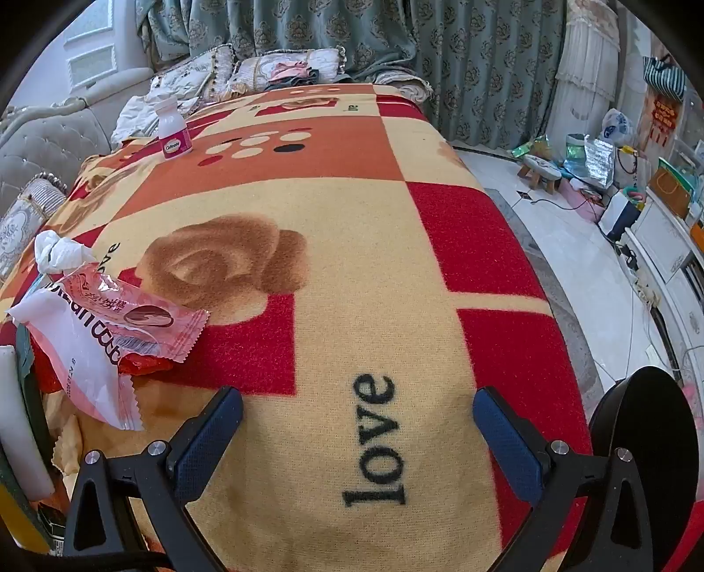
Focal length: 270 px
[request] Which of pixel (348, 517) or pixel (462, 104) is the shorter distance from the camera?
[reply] pixel (348, 517)
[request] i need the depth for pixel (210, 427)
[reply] 7.7 cm
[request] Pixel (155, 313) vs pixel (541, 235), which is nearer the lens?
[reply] pixel (155, 313)
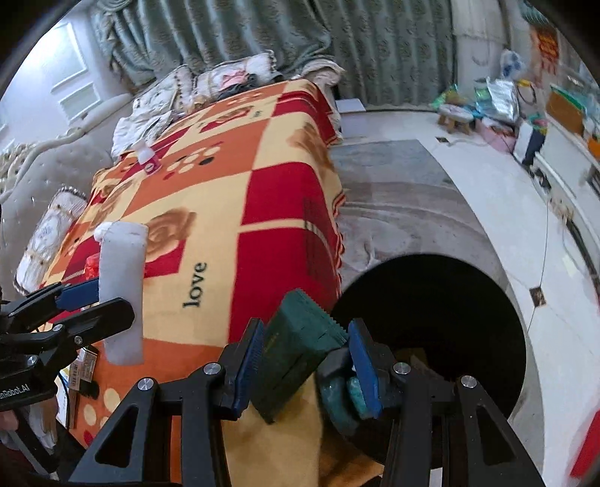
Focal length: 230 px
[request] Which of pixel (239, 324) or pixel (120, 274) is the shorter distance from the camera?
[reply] pixel (120, 274)
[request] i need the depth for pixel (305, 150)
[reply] 35.3 cm
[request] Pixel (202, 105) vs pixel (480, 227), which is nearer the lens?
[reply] pixel (480, 227)
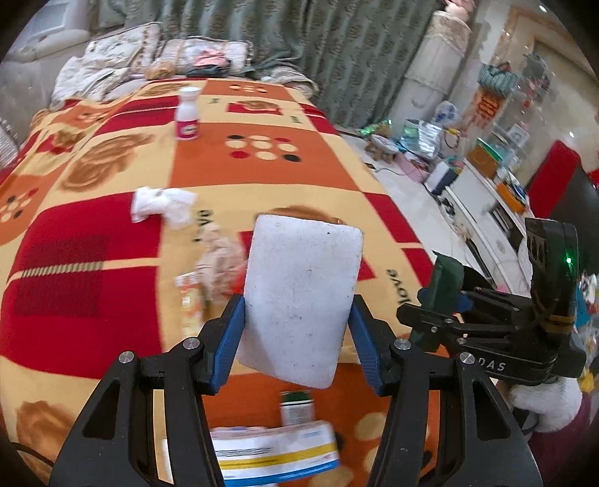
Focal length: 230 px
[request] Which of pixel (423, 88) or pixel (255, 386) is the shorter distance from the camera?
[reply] pixel (255, 386)
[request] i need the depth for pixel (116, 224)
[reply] 23.2 cm
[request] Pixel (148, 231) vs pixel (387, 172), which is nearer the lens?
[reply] pixel (148, 231)
